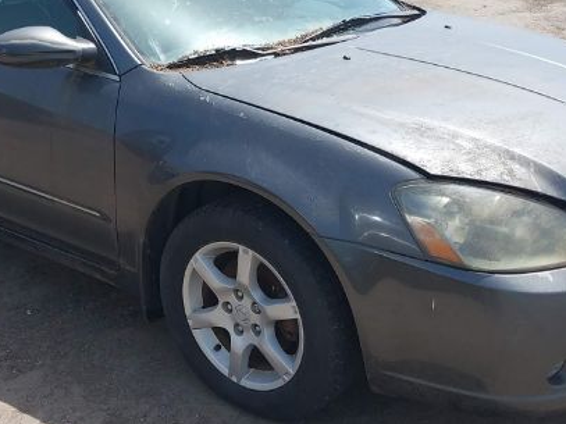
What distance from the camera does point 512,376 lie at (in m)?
2.75

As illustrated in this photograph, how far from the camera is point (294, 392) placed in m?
3.09

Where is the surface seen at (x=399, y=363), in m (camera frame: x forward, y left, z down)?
(2.87, -0.33, 0.43)

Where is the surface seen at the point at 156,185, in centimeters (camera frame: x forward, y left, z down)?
(323, 43, -9)

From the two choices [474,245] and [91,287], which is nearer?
[474,245]

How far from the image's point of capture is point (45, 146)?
11.7 ft

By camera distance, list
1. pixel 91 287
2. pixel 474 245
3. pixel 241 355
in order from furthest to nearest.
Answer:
pixel 91 287 > pixel 241 355 > pixel 474 245

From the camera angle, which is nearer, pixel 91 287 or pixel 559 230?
pixel 559 230

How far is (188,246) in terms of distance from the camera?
319 cm

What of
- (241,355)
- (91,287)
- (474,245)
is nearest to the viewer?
(474,245)

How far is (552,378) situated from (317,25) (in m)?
1.70

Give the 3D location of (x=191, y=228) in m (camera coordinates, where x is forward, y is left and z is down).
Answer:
(3.16, 0.30, 0.05)

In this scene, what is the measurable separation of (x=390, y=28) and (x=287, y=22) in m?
0.44

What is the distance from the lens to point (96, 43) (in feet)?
11.2

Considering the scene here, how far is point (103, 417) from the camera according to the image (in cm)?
327

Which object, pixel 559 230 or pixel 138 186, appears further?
pixel 138 186

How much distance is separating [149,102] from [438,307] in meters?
1.20

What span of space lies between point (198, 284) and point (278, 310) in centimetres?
36

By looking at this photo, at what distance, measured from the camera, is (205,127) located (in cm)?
312

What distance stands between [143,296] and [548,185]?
147cm

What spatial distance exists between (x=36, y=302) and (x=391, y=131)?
6.21 feet

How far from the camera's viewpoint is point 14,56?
3.30 m

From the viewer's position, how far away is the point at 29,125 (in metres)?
3.58
